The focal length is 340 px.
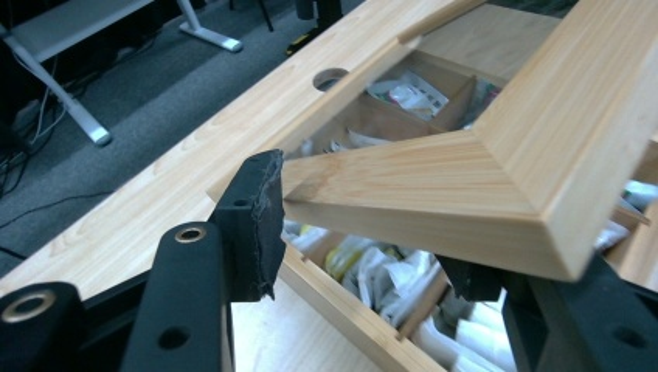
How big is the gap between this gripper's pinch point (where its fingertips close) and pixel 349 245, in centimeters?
12.2

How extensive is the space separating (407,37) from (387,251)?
0.783ft

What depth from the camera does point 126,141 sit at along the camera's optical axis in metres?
1.461

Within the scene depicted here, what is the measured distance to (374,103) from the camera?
28.2 centimetres

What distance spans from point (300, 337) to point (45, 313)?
0.217 m

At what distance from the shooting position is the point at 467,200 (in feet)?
0.217

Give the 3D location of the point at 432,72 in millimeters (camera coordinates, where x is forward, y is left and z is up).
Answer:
(308, -95, 105)

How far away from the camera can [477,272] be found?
80 millimetres

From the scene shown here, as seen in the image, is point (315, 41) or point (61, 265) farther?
point (315, 41)

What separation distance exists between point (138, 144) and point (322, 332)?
146.5 cm

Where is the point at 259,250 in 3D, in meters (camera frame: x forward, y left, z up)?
(0.083, 0.017, -0.016)

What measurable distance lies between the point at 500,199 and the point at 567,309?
0.067 ft

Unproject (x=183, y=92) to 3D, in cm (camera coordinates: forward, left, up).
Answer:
(162.6, 70.3, 45.7)

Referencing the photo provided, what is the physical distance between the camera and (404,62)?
12.46 inches

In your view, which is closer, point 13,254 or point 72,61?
point 13,254

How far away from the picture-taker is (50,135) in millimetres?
1558

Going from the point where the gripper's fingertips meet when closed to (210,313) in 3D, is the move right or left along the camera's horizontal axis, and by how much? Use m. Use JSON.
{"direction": "left", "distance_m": 0.029}

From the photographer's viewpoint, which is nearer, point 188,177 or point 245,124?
point 188,177

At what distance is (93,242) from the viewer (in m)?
0.327

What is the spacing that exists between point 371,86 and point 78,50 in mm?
2057

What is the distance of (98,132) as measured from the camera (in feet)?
4.833

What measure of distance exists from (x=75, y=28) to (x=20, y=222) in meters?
0.903

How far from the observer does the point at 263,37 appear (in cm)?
181.7

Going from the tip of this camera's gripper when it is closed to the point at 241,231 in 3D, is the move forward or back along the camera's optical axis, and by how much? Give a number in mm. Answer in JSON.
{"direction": "back", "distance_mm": 31}

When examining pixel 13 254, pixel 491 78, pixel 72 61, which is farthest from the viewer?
pixel 72 61

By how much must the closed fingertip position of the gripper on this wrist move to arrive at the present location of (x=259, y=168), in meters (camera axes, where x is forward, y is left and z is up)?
(-0.012, 0.030, 0.007)

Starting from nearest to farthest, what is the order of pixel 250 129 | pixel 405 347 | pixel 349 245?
pixel 405 347, pixel 349 245, pixel 250 129
